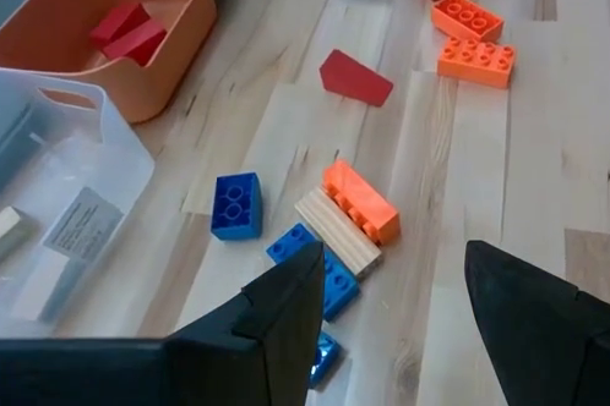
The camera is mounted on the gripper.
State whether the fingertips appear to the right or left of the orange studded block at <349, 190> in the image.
right
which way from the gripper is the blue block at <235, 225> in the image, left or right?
left
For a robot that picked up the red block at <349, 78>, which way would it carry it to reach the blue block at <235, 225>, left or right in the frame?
left
